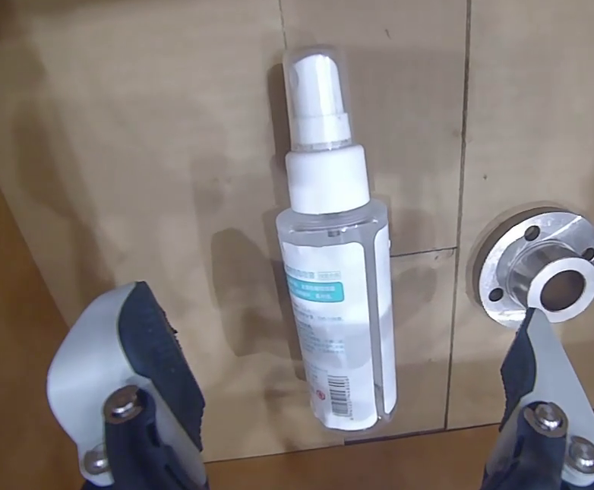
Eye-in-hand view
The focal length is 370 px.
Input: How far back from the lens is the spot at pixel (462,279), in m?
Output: Depth: 0.172 metres.
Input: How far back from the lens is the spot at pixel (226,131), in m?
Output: Depth: 0.161 metres.
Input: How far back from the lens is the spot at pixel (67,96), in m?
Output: Depth: 0.161 metres.
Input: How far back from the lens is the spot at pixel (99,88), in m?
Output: Depth: 0.159 metres.
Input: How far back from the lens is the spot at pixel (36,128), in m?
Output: Depth: 0.166 metres.
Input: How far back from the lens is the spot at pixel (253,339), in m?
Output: Depth: 0.193 metres.
